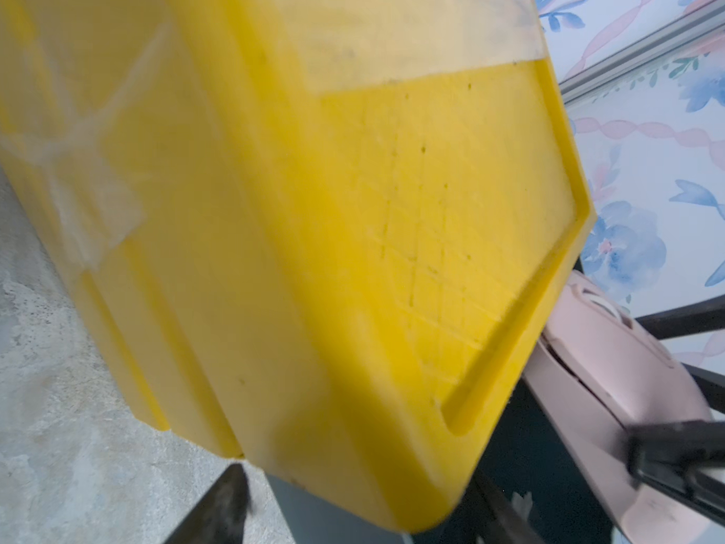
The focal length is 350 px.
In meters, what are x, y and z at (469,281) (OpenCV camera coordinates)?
(0.024, 0.002, 0.081)

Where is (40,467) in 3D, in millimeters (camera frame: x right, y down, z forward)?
(-175, 99, 185)

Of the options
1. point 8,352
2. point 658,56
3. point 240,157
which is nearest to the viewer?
point 240,157

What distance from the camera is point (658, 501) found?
12.5cm

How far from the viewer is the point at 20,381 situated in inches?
7.29

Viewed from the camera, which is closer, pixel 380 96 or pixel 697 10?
pixel 380 96

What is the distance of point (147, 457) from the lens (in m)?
0.22

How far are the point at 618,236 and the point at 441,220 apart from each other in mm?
682

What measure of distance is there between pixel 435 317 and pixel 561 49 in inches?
27.59

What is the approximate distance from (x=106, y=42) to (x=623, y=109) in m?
0.78

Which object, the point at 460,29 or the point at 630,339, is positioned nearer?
the point at 460,29

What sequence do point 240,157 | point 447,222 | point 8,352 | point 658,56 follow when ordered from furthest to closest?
point 658,56 > point 8,352 > point 447,222 > point 240,157

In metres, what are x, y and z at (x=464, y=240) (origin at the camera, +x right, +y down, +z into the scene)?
(0.023, -0.007, 0.082)

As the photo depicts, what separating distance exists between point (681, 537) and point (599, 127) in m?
0.69

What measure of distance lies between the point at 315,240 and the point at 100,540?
0.25 m

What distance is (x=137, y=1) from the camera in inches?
2.02

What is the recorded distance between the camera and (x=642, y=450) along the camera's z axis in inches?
4.62

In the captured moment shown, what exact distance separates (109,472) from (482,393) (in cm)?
23.6

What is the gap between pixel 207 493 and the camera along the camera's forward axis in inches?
3.04

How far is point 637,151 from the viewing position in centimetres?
59.9

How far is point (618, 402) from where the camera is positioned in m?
0.12

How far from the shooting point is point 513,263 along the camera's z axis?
0.10m

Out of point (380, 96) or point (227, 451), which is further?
point (227, 451)
